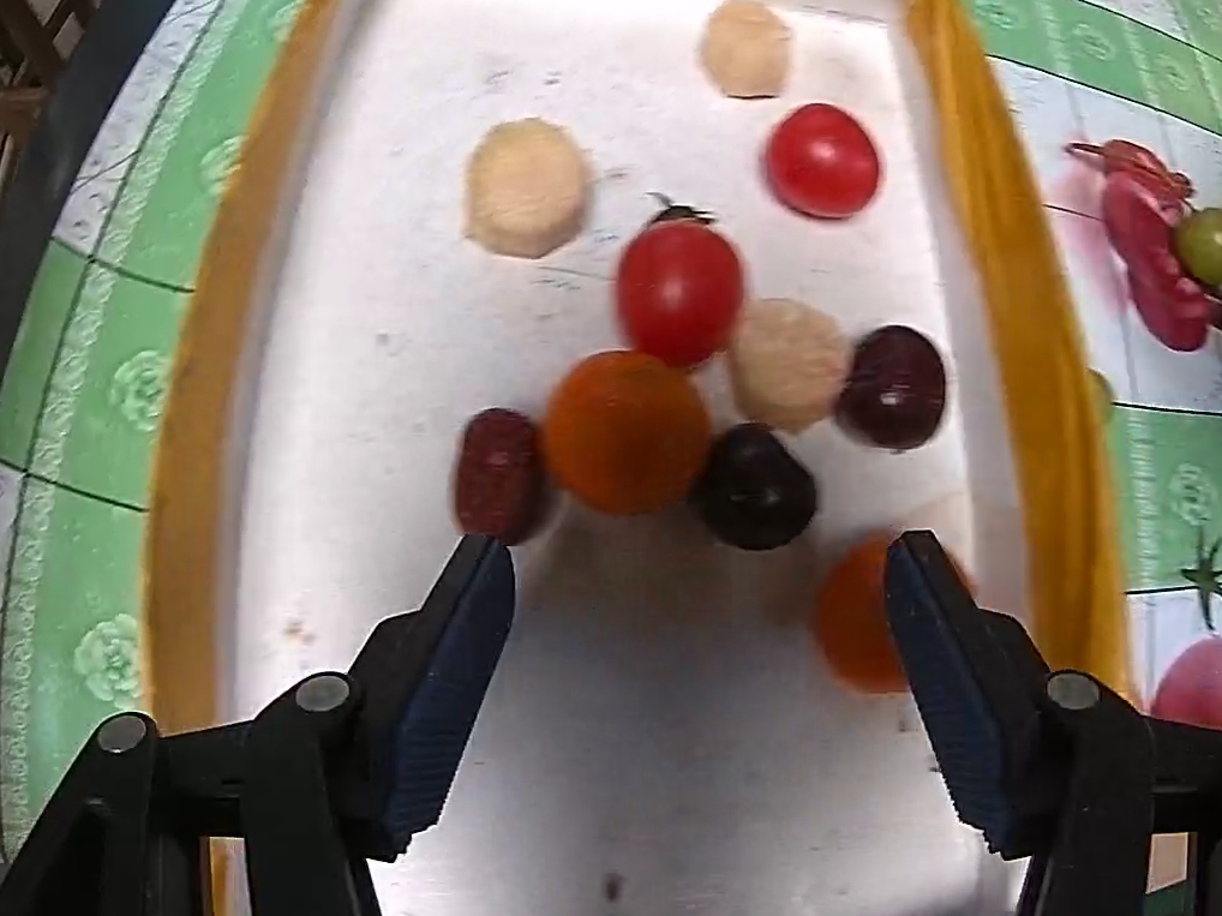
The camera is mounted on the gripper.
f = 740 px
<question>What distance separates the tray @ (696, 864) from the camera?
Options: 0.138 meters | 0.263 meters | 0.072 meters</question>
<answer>0.138 meters</answer>
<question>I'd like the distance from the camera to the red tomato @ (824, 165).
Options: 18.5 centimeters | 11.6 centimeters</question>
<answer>18.5 centimeters</answer>
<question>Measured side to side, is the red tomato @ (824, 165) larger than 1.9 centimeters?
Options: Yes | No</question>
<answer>Yes</answer>
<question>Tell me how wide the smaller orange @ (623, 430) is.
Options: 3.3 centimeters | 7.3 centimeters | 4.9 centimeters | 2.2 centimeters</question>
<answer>3.3 centimeters</answer>
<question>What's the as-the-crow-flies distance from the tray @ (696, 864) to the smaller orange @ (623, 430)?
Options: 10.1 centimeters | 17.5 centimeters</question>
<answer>10.1 centimeters</answer>
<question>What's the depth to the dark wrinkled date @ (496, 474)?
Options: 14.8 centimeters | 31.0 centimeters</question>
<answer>14.8 centimeters</answer>
